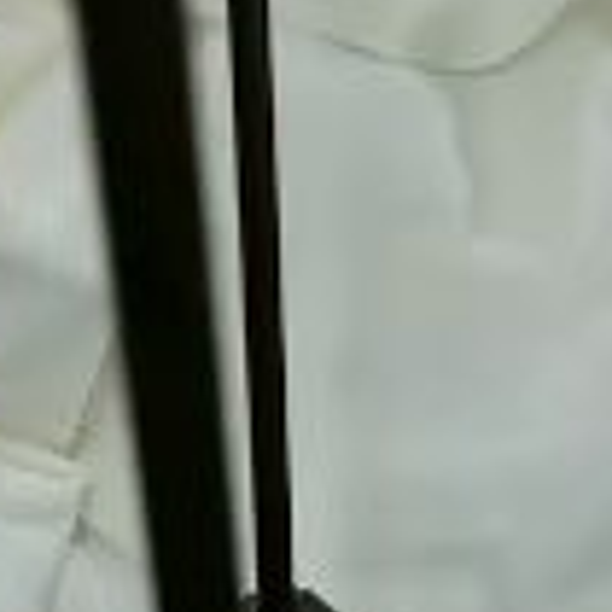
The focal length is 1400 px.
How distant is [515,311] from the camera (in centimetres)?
32.3

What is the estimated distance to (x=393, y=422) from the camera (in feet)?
1.015

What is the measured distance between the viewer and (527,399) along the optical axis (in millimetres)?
314

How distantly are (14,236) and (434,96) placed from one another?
10.7 cm

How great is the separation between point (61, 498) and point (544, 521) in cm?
10.5

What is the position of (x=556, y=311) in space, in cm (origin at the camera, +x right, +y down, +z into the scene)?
(5.7, 0.1, 32.3)

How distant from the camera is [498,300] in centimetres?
32.3

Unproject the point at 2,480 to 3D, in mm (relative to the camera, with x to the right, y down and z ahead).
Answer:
(-63, 36, 286)

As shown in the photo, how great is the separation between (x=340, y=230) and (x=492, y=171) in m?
0.040

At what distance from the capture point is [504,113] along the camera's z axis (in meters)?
0.339

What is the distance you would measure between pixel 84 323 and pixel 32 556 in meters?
0.050

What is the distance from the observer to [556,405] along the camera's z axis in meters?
0.314

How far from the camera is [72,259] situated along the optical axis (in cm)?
29.1

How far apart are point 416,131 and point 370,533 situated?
0.096 m

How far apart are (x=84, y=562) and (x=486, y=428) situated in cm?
9.3

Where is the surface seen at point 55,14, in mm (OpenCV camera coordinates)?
(-54, -63, 308)

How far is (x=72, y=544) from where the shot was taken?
0.290 meters

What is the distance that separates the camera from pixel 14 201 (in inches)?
11.51
